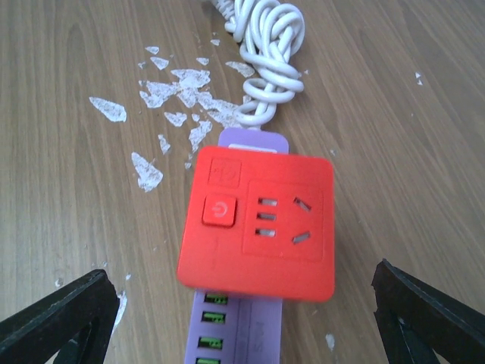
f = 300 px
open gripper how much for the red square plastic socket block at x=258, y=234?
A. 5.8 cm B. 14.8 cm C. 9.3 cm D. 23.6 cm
A. 5.8 cm
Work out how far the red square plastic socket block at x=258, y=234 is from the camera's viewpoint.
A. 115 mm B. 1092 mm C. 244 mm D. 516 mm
A. 115 mm
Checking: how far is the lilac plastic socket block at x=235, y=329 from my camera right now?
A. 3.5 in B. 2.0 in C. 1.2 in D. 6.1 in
D. 6.1 in
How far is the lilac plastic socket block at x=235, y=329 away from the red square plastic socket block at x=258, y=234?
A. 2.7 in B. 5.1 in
A. 2.7 in
